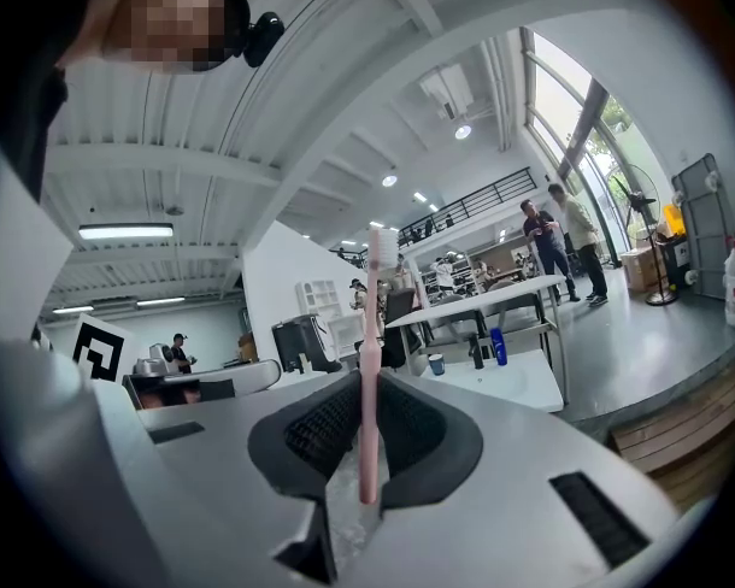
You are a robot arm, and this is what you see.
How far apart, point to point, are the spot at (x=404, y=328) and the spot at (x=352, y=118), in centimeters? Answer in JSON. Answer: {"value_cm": 167.1}
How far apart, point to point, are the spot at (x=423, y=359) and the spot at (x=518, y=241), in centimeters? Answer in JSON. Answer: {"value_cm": 548.9}
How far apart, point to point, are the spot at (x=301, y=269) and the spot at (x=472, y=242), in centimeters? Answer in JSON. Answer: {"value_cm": 554.6}
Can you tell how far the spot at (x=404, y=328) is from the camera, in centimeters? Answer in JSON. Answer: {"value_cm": 132.1}
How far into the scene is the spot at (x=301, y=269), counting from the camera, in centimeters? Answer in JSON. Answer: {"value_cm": 404.9}
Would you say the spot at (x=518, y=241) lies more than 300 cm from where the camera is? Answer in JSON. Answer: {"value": true}
